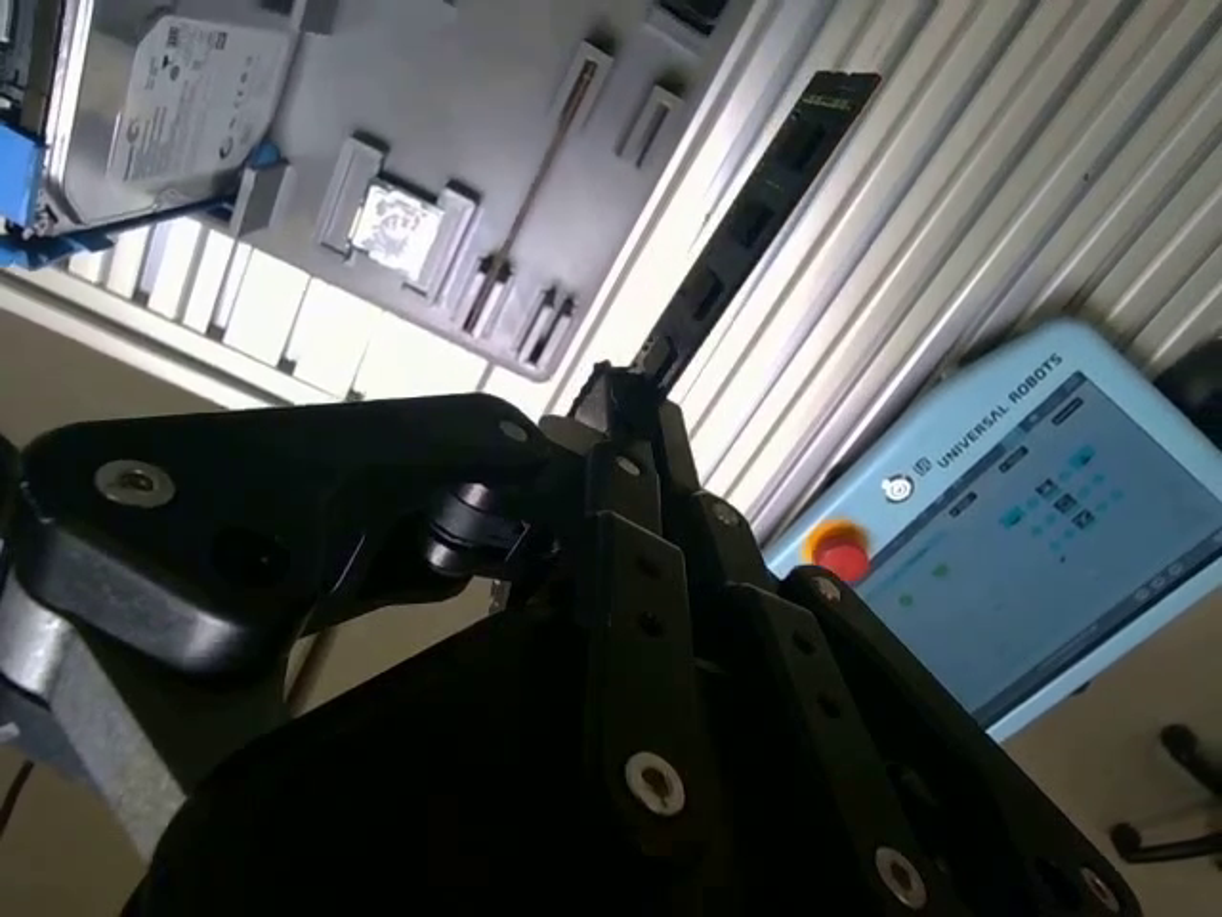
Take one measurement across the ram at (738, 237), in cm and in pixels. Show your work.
True size ≈ 6.0 cm
Edges: (668, 342), (850, 73)
Size in pixels = √((850 − 668)² + (342 − 73)²) = 325 px
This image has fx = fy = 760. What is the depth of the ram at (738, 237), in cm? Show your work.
Distance from the camera = focal length × true size / size in pixels = 760 × 6.0 / 325 = 14.0 cm
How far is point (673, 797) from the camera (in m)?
0.06
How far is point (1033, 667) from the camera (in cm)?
47.5
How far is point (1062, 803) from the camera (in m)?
1.80
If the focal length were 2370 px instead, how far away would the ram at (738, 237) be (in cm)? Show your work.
Distance from the camera = focal length × true size / size in pixels = 2370 × 6.0 / 325 = 43.8 cm
